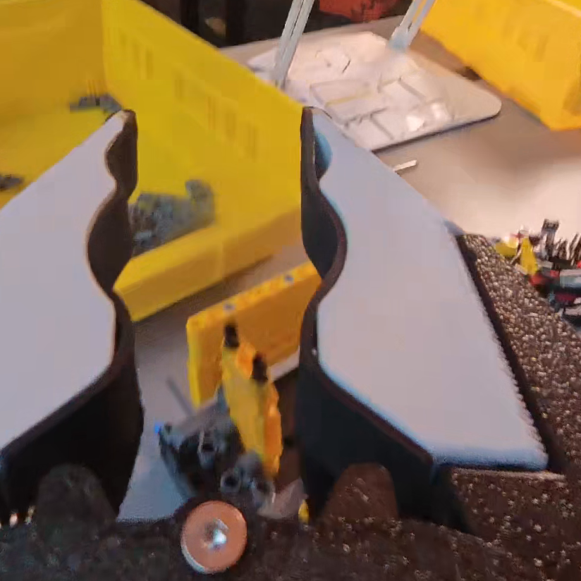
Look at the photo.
Relative to the camera, the spot at pixel (295, 244) sits at a depth of 0.38 metres.
Depth comparison of the spot at pixel (261, 417) and the spot at pixel (290, 234): the farther is the spot at pixel (290, 234).
The distance from the camera to the yellow-and-black brick model located at (238, 390) is 0.21 metres.
The vector from the yellow-and-black brick model located at (238, 390) to the spot at pixel (442, 263) has a length of 0.13 metres.
In the depth comparison of the spot at pixel (323, 410) and the spot at pixel (431, 223), the closer one is the spot at pixel (323, 410).
The camera sees the spot at pixel (442, 263) at a depth of 0.09 metres.
